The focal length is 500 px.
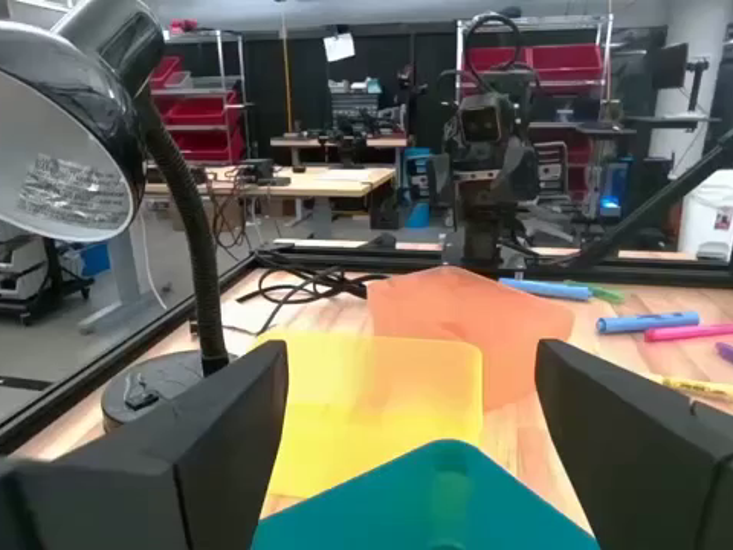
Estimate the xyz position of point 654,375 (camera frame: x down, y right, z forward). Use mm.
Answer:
(98, 280, 475)

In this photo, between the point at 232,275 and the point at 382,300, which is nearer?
the point at 382,300

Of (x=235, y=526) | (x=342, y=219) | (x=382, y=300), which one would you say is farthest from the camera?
(x=342, y=219)

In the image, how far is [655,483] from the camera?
6.9 cm

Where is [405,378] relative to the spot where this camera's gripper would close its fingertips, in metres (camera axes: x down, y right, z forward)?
(0.067, 0.021, 0.306)

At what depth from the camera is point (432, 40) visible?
448.7cm

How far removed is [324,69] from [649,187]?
9.753 feet

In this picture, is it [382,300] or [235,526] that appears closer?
[235,526]

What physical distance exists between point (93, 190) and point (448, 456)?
28.1cm

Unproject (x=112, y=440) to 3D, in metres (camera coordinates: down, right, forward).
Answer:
(0.021, -0.032, 0.063)

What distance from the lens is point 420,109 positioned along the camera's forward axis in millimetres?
4529

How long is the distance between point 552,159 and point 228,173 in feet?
6.560

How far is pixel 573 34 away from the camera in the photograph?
4.493 meters

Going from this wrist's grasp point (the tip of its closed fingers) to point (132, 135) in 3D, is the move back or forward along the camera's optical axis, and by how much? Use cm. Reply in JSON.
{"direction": "forward", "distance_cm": 16.9}

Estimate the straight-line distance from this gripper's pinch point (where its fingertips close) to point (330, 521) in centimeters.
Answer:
18.1

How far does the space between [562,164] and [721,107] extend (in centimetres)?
423.4

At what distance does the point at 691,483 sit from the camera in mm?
62

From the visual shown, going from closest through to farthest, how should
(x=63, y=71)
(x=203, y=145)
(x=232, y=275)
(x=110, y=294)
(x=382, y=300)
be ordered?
1. (x=63, y=71)
2. (x=382, y=300)
3. (x=232, y=275)
4. (x=110, y=294)
5. (x=203, y=145)

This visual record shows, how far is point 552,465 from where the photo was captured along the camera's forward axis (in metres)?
0.359

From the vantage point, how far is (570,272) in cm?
72.9

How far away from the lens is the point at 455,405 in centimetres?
41.5

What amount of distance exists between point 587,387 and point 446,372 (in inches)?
12.84

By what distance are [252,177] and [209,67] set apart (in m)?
3.120

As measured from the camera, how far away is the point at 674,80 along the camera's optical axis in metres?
3.564

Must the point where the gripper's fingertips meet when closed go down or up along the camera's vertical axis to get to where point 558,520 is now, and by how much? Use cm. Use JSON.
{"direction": "down", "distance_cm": 9.6}

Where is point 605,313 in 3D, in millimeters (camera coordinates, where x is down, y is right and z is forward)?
(49, 300, 614)

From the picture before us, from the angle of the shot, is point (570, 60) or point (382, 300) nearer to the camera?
point (382, 300)
